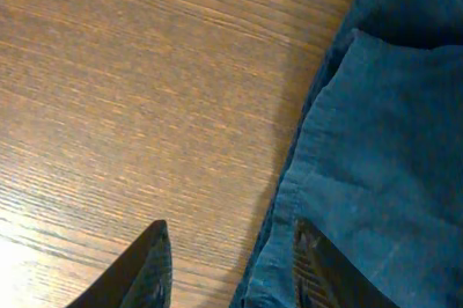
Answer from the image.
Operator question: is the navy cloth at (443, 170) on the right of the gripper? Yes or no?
yes
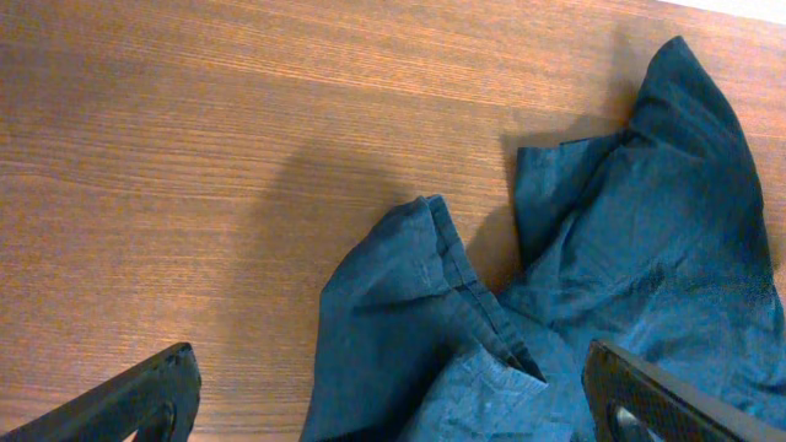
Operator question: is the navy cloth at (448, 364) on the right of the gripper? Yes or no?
yes
